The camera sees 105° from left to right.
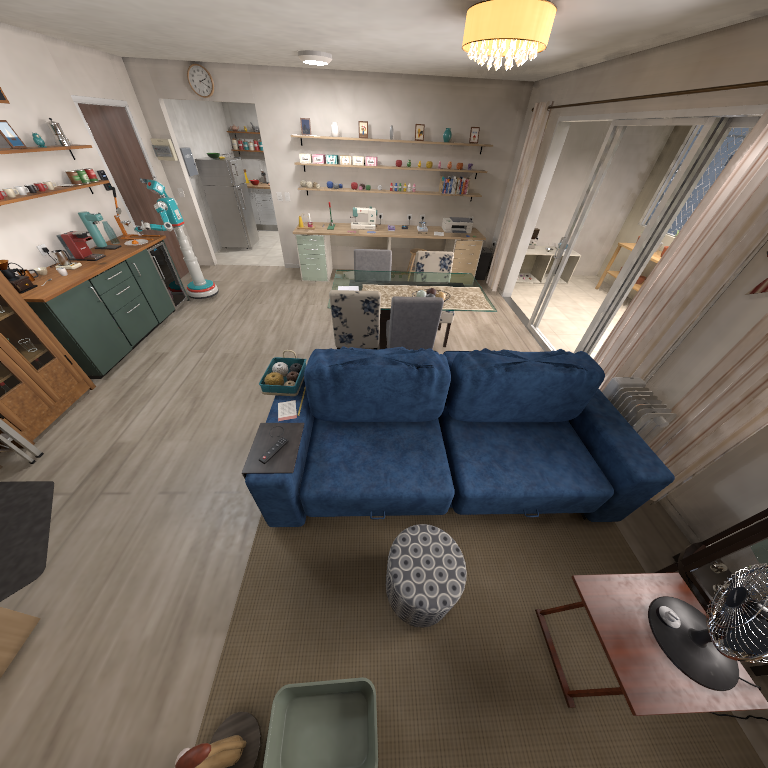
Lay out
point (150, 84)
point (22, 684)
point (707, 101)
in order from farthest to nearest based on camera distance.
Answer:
point (150, 84) → point (707, 101) → point (22, 684)

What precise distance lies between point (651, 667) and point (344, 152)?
5.628m

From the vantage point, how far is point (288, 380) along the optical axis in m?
1.979

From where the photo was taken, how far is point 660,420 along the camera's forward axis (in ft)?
5.934

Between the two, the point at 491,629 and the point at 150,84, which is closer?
the point at 491,629

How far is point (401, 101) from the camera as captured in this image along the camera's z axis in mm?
3879

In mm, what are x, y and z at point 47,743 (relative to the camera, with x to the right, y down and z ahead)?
(-1395, 1491, 1200)

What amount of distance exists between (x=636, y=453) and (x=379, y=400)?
153.3 cm

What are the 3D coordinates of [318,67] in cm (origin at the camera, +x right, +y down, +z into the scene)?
(-81.3, -392.9, 359.3)

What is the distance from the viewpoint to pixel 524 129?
4.029 m

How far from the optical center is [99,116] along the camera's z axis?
3280 millimetres

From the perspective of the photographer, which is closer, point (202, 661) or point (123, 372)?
point (202, 661)

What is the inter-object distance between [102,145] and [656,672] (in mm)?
6084

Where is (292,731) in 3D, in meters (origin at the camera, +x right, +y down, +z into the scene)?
(-0.393, 1.493, 1.243)

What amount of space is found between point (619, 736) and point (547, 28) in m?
3.525

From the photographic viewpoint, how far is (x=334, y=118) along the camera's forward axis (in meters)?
3.969

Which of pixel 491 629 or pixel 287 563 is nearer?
pixel 491 629

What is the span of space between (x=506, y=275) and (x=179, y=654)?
522.8 cm

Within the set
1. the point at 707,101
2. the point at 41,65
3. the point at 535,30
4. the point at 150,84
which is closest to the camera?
the point at 535,30

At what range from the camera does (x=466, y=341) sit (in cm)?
363.3

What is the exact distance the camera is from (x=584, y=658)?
4.775 ft

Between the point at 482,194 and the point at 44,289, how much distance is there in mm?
5393

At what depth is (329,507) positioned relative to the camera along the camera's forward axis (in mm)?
1660
